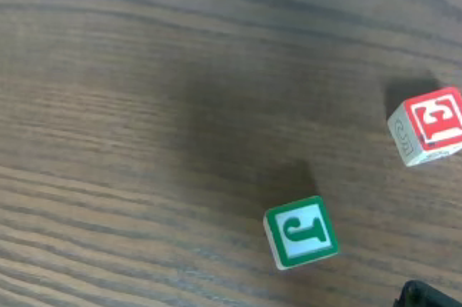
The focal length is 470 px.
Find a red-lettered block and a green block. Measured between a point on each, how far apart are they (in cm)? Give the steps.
Red-lettered block: at (429, 123), depth ≈ 24.0 cm
Green block: at (296, 222), depth ≈ 23.4 cm
Difference in the image plane ≈ 8.7 cm
Depth difference = 24.0 - 23.4 = 0.6 cm
Total distance = √(difference in the image plane² + depth difference²) = √(8.7² + 0.6²) = 8.7 cm
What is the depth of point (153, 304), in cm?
26.1
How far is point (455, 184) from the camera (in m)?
0.258
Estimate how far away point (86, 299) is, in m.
0.266
